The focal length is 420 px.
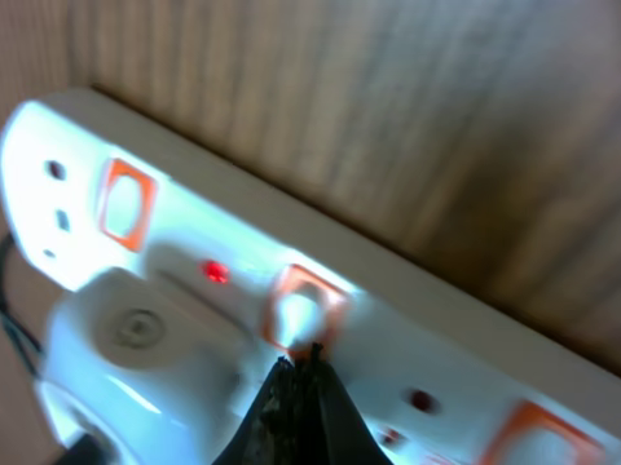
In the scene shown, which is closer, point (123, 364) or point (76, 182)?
point (123, 364)

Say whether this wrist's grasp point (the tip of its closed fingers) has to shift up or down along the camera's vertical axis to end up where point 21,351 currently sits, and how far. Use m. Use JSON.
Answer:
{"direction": "down", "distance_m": 0.050}

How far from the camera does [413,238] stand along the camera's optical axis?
0.324 feet

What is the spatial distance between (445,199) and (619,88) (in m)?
0.04

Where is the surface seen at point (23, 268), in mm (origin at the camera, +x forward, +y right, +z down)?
(223, -153, 19)

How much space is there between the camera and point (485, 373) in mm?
82

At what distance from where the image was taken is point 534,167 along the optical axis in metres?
0.08

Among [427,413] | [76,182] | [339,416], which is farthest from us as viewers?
[76,182]

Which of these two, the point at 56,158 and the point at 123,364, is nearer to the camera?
the point at 123,364

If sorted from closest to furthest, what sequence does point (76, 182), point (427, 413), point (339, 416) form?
point (339, 416), point (427, 413), point (76, 182)

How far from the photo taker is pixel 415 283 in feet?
0.31

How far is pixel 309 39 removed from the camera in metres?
0.09

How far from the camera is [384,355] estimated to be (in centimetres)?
9.0

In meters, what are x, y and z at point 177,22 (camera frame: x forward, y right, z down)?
(0.101, -0.032, -0.051)

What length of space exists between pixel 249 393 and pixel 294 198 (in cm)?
4.9

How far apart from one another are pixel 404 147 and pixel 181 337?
0.06 m

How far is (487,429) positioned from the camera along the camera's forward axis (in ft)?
0.28

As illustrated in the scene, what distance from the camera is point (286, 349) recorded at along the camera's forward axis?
0.324 ft

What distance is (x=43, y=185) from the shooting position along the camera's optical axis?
0.385 feet

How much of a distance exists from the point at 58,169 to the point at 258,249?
63 millimetres

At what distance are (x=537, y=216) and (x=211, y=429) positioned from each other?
7.7cm

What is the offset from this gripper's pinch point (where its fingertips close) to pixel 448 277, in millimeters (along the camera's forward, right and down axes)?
(4, 32, -24)

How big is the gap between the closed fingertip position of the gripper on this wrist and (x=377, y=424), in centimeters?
1.8

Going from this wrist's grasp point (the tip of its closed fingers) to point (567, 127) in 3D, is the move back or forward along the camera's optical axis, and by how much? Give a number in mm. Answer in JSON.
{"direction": "back", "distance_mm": 22}

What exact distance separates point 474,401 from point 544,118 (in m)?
0.06

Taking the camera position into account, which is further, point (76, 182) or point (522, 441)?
point (76, 182)

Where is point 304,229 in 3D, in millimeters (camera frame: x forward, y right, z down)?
(100, -1, -1)
